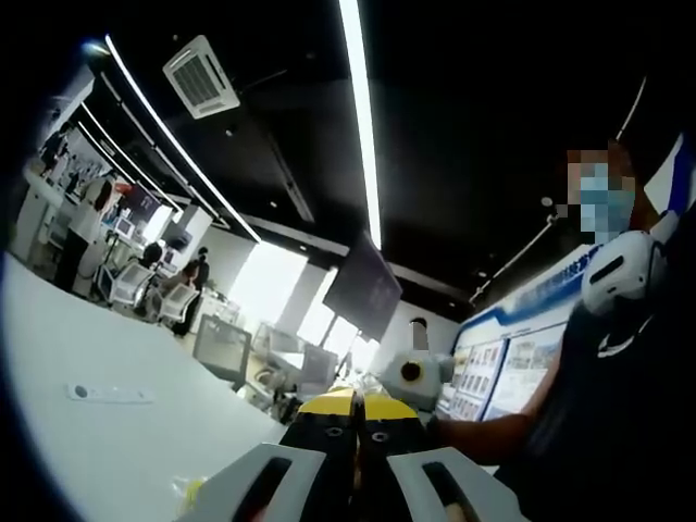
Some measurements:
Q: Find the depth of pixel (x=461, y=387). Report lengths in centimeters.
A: 271
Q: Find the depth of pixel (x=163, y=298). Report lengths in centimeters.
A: 200
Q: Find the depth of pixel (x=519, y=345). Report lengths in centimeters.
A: 180
